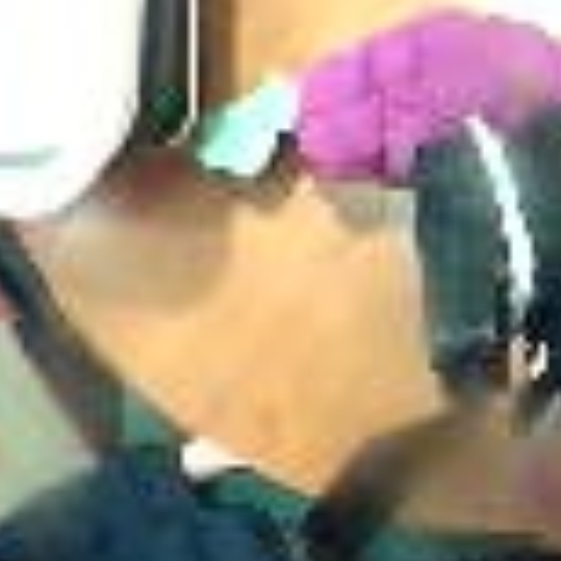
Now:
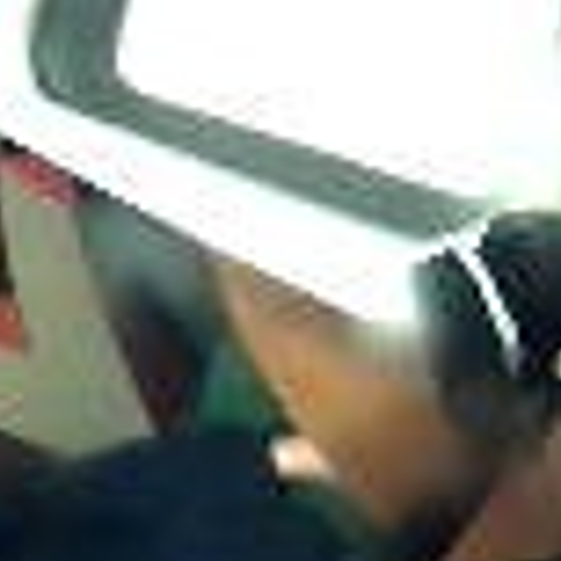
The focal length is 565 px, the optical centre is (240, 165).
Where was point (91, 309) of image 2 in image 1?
[50, 415]
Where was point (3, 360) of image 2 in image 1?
out of view
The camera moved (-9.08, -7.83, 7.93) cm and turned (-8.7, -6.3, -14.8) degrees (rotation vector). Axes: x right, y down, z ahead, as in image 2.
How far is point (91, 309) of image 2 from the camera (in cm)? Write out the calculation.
Same point in image 1: (50, 415)
Lens distortion: too large to triangulate
Depth ≈ 162.4 cm
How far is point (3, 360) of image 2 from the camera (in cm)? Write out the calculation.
Same point in image 1: out of view, so can't triangulate
Depth ≈ 128.9 cm
